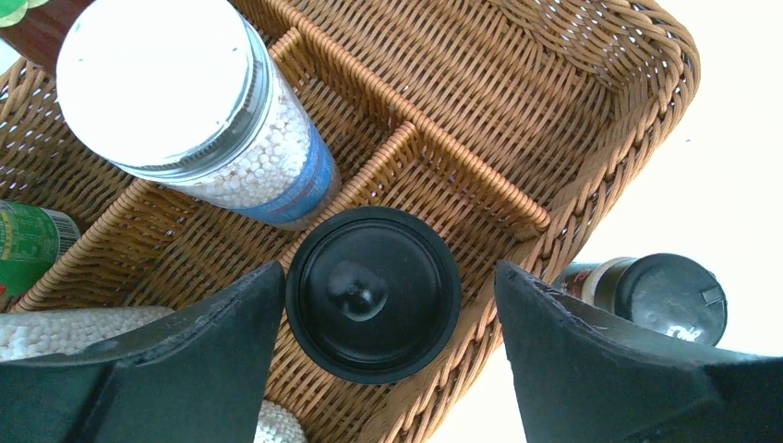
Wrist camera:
Q1. Left or right: where is the bottle at 199,124 relative to the jaws?
A1. Pretty sure it's left.

Q2. whats the distance gripper tips -> the wicker tray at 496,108
A2. Looks like 0.160m.

Q3. From the tips of the fingers, how far forward along the approach axis is the bottle at 199,124?
A3. Close to 0.009m.

